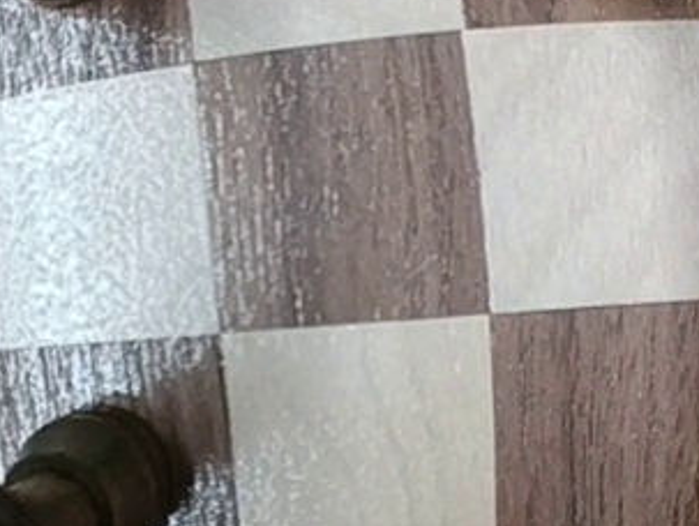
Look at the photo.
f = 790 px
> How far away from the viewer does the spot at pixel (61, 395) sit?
8.8 centimeters.
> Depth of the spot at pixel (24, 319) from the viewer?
8.8 centimeters.
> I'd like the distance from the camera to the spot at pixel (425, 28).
8.4 centimeters.
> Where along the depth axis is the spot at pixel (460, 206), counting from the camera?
8.4 centimeters.
